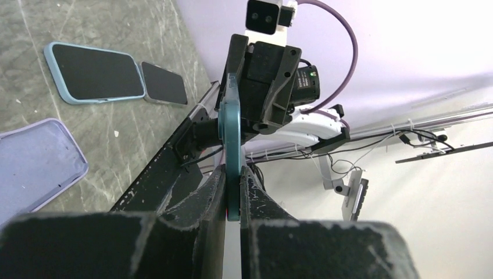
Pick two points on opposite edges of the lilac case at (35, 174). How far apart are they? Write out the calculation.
Actual size ≈ 7.9 cm
Endpoints: (16, 130), (47, 202)
Size in pixels = √((47 − 16)² + (202 − 130)²) = 78 px
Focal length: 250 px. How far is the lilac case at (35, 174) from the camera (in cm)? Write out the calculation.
Depth = focal length × actual size / size in pixels = 250 × 7.9 / 78 = 25.3 cm
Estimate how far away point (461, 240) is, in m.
1.201
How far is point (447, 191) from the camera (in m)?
1.088
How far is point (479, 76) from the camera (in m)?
0.737
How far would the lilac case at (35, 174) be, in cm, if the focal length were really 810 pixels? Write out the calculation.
Depth = focal length × actual size / size in pixels = 810 × 7.9 / 78 = 82.0 cm
